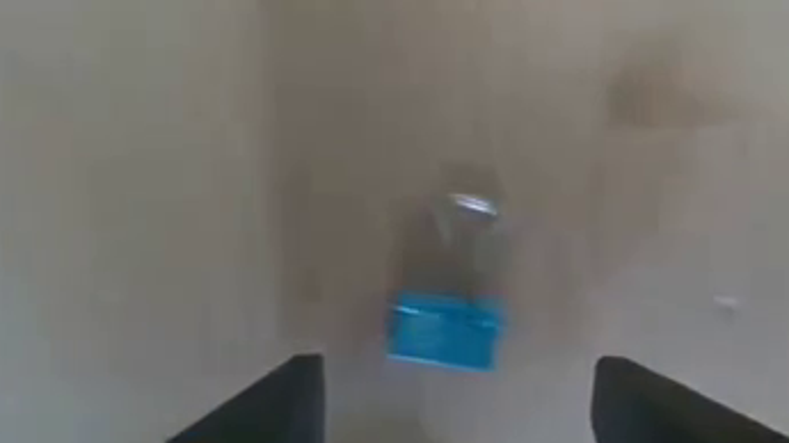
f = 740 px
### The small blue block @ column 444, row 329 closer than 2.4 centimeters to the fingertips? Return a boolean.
True

